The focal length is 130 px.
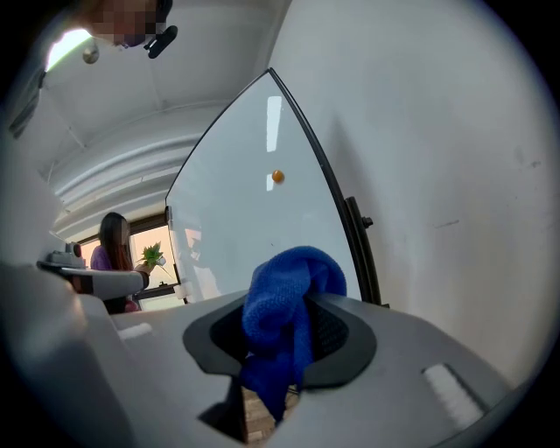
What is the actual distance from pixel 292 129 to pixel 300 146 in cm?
6.1

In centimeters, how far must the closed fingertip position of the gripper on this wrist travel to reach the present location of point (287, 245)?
22.4

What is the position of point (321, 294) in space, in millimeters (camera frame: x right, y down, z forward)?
(31, 53, 89)

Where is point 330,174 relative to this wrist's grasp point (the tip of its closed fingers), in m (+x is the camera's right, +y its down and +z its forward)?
(0.116, -0.157, 0.158)

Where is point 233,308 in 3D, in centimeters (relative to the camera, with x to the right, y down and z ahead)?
(-2.8, 5.2, 7.0)

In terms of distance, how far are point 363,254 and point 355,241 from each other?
0.029m

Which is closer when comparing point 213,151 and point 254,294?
point 254,294

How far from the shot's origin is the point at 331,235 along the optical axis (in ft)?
0.893

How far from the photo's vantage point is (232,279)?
1.512 feet

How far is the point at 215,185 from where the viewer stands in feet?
1.595

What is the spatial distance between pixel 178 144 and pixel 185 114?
3.763 ft

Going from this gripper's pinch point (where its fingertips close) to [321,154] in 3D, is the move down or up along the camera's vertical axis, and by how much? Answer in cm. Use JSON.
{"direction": "up", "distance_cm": 20.8}

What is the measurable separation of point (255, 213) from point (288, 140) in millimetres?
220

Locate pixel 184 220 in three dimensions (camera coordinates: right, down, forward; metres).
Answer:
(-0.569, -0.012, 0.691)

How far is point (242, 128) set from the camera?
15.75 inches

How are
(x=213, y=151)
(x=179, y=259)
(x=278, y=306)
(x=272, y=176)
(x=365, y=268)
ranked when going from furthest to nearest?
1. (x=179, y=259)
2. (x=213, y=151)
3. (x=272, y=176)
4. (x=365, y=268)
5. (x=278, y=306)

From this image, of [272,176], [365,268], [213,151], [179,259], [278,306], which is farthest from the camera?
[179,259]

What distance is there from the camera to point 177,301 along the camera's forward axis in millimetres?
1195

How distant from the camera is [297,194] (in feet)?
1.009

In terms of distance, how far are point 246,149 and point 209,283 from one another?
1.984 ft

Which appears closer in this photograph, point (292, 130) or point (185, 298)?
point (292, 130)

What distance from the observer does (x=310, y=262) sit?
0.094 m

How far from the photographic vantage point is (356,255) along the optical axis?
24.0cm

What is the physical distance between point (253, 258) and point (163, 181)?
1.472 metres

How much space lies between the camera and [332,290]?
0.097 m

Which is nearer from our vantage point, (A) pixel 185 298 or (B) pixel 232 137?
(B) pixel 232 137

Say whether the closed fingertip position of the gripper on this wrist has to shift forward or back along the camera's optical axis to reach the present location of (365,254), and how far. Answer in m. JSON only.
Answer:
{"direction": "forward", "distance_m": 0.121}
